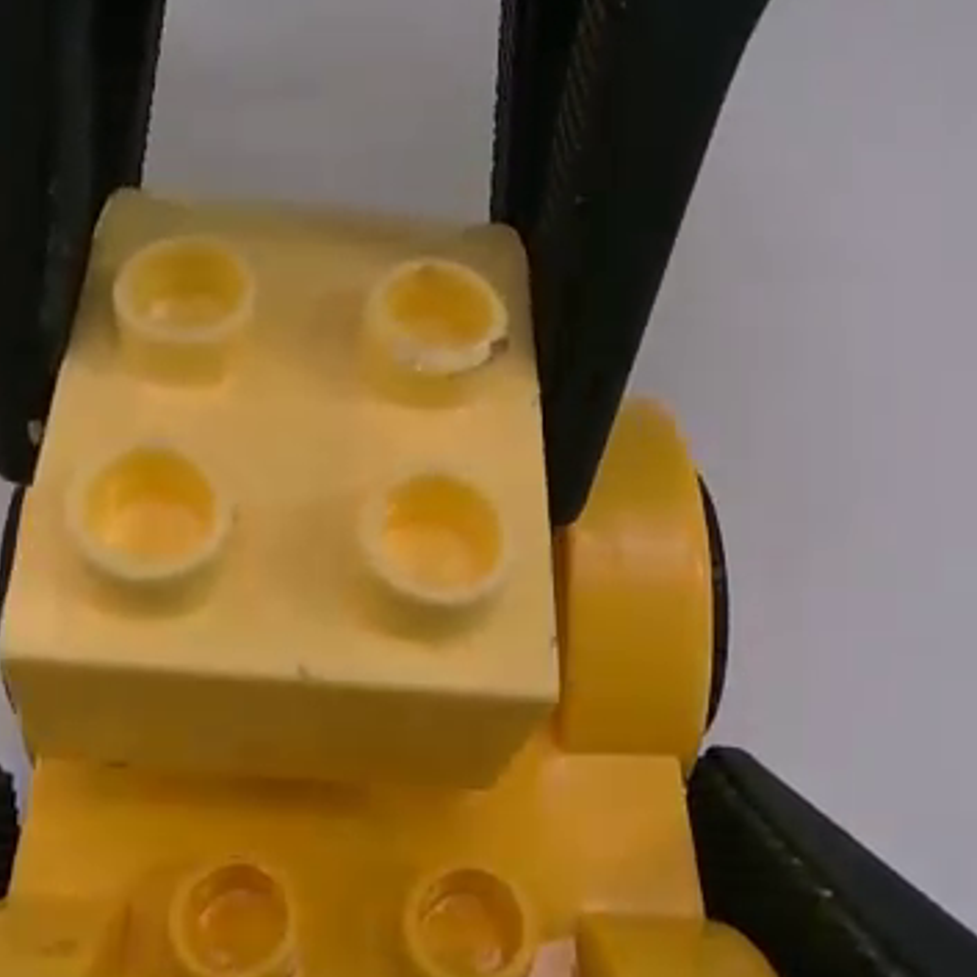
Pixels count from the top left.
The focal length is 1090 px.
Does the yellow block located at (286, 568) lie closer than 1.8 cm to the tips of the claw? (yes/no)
No

